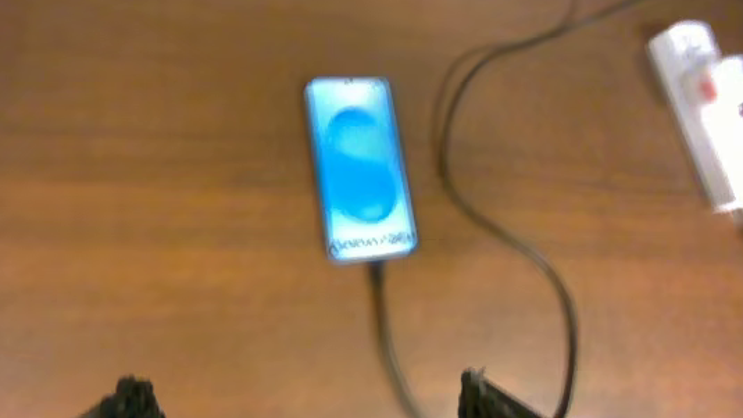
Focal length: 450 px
longest dimension the phone at [359, 159]
Give it in centimetres.
about 15.9 cm
